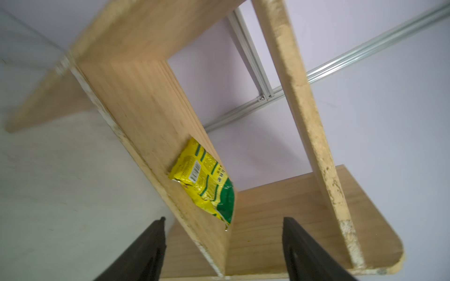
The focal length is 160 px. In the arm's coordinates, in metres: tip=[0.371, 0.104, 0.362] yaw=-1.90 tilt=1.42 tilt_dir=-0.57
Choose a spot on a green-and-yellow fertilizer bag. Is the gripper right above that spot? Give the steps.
Green-and-yellow fertilizer bag: pixel (197, 171)
Going straight down, the gripper lands at: (18, 277)
Error right in the image ≈ 0.077 m
Error up in the image ≈ 0.125 m
Image right, in the arm's axes = (cos(yaw), sin(yaw)) = (cos(-1.90), sin(-1.90)) = (-0.323, -0.946)
Image up, in the arm's axes = (-sin(yaw), cos(yaw)) = (0.946, -0.323)
Move = error right × image right + error up × image up = 0.077 × (-0.323, -0.946) + 0.125 × (0.946, -0.323) = (0.093, -0.113) m
Goal = tip + move = (0.371, 0.104) + (0.093, -0.113) = (0.464, -0.009) m
Length of the move = √(0.093² + (-0.113)²) = 0.146 m
Lined up (within 0.02 m)? 0.146 ≥ 0.02, so no
